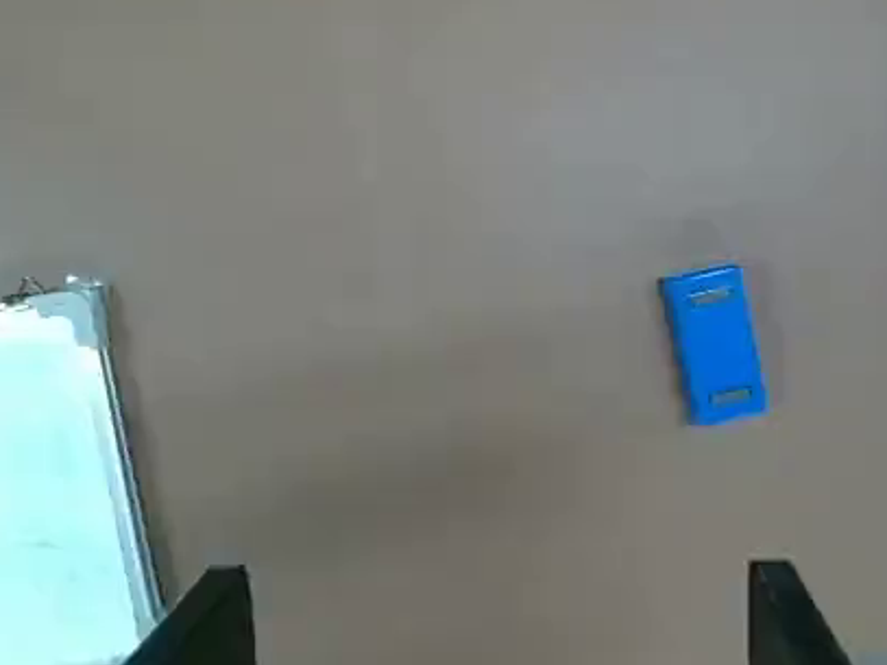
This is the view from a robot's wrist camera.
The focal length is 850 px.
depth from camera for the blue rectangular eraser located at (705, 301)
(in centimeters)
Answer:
59.5 cm
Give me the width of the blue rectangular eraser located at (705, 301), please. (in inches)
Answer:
2.2 in
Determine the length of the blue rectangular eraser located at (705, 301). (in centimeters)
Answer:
10.8 cm
